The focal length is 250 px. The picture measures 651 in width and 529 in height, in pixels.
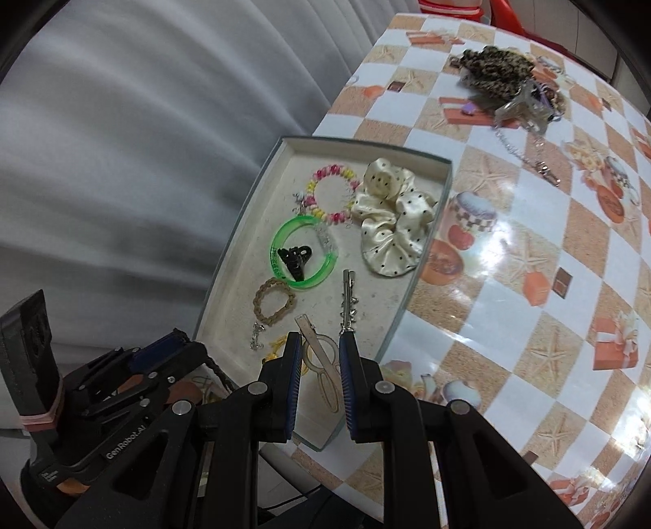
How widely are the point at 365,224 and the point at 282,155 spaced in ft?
0.536

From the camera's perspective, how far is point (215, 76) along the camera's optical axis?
12.79 inches

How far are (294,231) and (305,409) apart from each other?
0.647 ft

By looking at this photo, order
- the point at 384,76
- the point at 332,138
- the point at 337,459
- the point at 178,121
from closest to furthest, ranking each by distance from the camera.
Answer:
the point at 337,459
the point at 332,138
the point at 384,76
the point at 178,121

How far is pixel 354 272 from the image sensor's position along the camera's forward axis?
0.241m

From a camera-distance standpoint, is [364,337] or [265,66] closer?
[364,337]

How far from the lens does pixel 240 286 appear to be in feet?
1.015

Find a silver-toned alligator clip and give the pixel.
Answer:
(317, 352)

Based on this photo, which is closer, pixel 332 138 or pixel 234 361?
pixel 332 138

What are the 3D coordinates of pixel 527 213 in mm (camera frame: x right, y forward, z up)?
(202, 173, 62)

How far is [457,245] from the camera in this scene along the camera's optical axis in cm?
20.5

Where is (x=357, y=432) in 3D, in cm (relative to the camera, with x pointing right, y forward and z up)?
(1.1, 6.3, -4.5)

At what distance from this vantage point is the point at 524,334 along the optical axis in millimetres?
163

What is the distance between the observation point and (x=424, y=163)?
20.9 centimetres

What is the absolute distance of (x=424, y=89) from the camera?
239mm

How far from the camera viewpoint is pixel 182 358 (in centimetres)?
15.9

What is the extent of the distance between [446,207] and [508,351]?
0.147 meters

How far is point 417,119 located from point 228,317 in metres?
0.346
